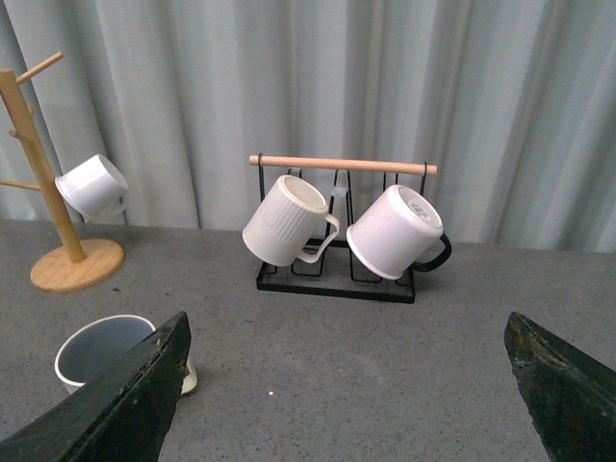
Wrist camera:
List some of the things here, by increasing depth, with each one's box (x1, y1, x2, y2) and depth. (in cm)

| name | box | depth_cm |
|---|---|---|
| white mug | [54, 315, 197, 395] | 36.8 |
| white mug | [346, 185, 451, 280] | 45.7 |
| white mug | [243, 175, 340, 267] | 47.0 |
| white mug | [55, 154, 128, 218] | 53.1 |
| black mug rack | [250, 154, 451, 304] | 58.6 |
| wooden mug tree | [0, 53, 124, 293] | 59.5 |

